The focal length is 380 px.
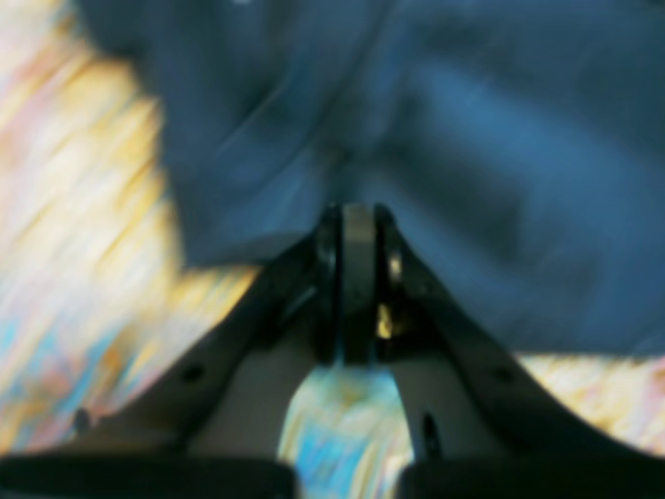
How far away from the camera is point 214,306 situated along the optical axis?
151mm

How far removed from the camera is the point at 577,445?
49mm

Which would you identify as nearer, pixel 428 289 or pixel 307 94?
pixel 428 289

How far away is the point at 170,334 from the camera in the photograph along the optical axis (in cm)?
14.9

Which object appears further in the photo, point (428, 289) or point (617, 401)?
point (617, 401)

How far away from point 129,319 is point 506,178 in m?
0.166

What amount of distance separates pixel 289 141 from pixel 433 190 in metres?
0.063

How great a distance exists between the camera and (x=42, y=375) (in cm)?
14.6

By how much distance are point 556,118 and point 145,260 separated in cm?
18.7

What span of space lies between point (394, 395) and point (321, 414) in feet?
0.103

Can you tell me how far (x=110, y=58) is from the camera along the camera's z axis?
0.478 ft

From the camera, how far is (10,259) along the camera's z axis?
0.477 feet

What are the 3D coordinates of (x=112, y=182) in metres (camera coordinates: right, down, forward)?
(-0.082, -0.025, 0.147)

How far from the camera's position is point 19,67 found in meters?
0.144

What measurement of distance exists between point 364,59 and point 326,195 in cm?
5.8

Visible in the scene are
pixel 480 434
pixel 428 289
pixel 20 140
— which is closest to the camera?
pixel 480 434

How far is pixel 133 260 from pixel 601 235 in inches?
7.91

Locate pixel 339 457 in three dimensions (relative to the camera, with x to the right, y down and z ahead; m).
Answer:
(0.003, 0.087, 0.156)

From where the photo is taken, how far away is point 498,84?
16.4 cm

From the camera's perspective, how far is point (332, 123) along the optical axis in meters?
0.155

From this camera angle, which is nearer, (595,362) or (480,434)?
(480,434)

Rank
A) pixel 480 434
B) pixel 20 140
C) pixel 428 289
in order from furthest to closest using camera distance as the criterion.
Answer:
pixel 20 140 > pixel 428 289 > pixel 480 434

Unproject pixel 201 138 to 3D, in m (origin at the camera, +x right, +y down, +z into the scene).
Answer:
(-0.050, -0.043, 0.149)
